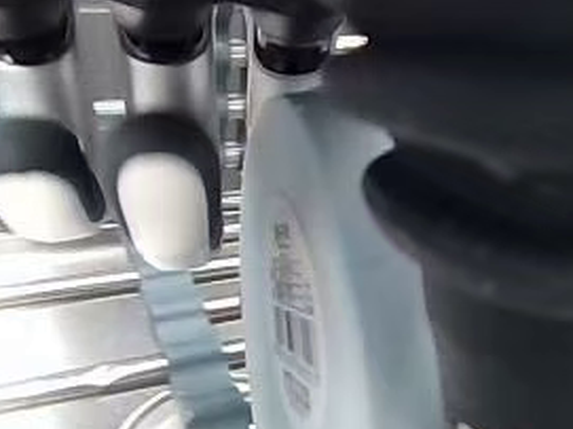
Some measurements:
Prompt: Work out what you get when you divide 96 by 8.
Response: Dividing 96 by 8 gives 12.

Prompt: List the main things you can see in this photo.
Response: In view are black and silver robotic fingers with white tips, a pale blue object with a printed label, and a shiny metal surface with ridges.

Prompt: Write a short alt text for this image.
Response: Close-up of a robotic hand with white fingertips beside a pale blue labelled object over a shiny metal surface.

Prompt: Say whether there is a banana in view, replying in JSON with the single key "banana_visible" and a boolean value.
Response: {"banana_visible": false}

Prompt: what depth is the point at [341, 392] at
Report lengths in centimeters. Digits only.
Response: 10.4

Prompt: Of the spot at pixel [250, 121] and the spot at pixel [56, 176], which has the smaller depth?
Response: spot at pixel [56, 176]

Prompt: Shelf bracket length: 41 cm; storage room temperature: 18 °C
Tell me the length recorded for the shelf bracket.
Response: The shelf bracket's recorded length is 41 cm.

